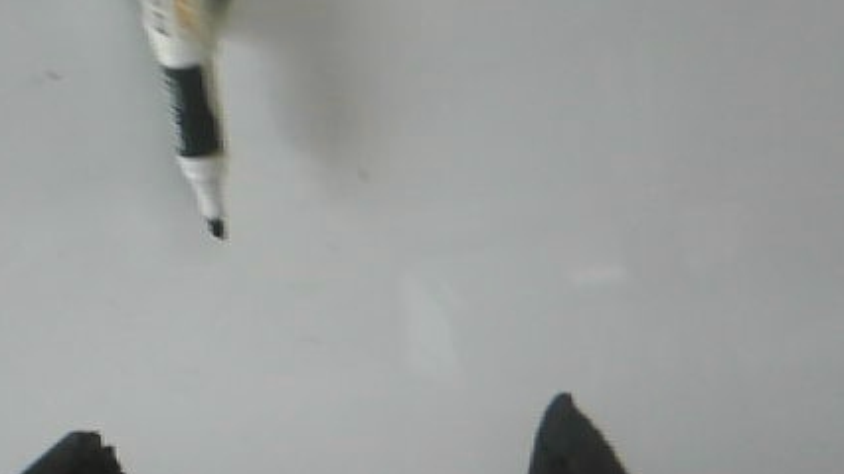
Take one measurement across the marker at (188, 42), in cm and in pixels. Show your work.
True span ≈ 1.7 cm
Edges: (153, 48), (214, 38)
Span in the image = √((214 − 153)² + (48 − 38)²) = 62 px
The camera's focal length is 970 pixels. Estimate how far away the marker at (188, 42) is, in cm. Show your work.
Depth = focal length × true span ÷ span in the image = 970 × 1.7 ÷ 62 = 26.6 cm
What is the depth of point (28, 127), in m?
0.306
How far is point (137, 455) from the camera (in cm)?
37.9
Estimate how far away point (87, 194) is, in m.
0.319
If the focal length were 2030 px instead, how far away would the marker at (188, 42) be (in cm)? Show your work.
Depth = focal length × true span ÷ span in the image = 2030 × 1.7 ÷ 62 = 55.7 cm
